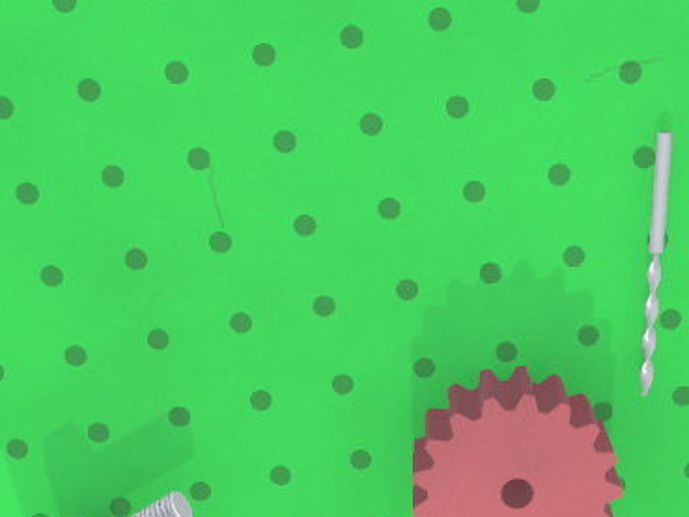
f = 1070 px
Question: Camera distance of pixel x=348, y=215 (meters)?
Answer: 0.23 m

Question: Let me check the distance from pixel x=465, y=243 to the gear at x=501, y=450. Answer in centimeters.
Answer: 4 cm

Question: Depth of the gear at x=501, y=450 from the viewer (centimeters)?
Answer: 23 cm

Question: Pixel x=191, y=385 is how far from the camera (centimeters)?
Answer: 25 cm

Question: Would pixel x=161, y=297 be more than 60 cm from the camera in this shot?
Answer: No

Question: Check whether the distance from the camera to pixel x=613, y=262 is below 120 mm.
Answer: No

